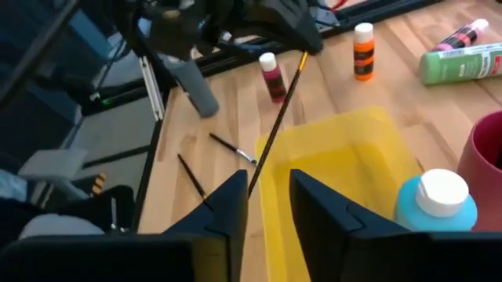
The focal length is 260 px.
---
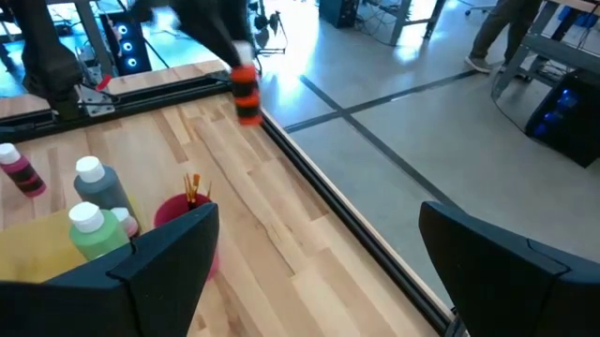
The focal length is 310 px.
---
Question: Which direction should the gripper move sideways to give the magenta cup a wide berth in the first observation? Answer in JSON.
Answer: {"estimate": "left"}

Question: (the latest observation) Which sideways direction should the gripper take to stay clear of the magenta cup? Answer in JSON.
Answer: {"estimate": "right"}

